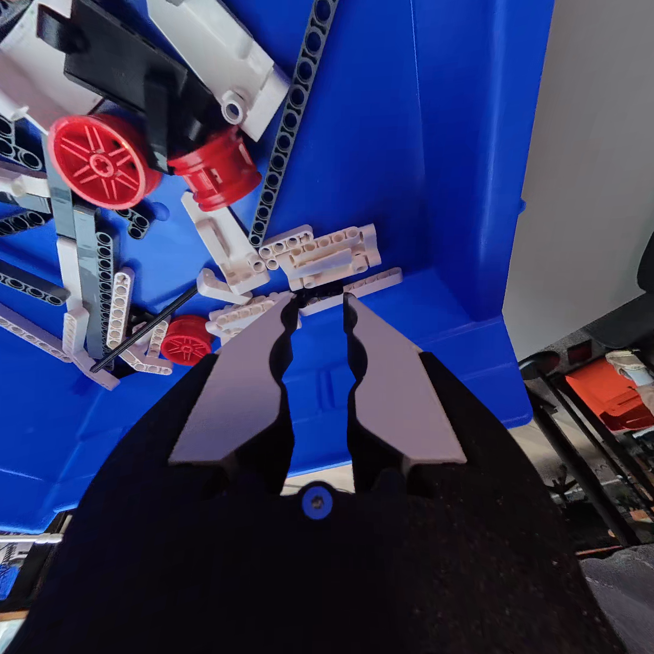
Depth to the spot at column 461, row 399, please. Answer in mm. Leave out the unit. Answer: 78
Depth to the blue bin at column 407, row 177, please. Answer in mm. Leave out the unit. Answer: 137
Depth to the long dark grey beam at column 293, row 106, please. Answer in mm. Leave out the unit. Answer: 107
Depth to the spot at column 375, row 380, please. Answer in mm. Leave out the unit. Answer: 84
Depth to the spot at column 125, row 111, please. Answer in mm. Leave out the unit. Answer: 107
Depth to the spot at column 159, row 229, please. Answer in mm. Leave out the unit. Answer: 144
